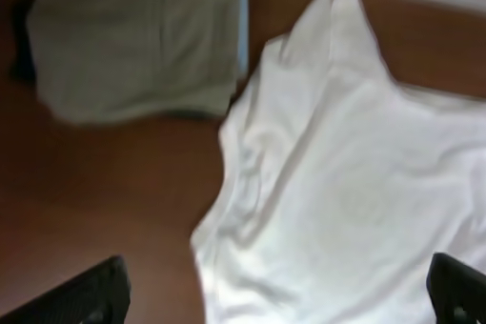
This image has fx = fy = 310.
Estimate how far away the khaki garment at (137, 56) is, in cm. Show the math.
Actual size ≈ 26.5 cm
Endpoints: (31, 56), (236, 56)
Size in the image = 236 - 31 = 205 px
Distance from the camera = focal length * actual size / size in the image = 310 * 26.5 / 205 = 40.1 cm
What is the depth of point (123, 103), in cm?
41.7
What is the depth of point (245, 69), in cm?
42.7
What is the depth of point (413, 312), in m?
0.407
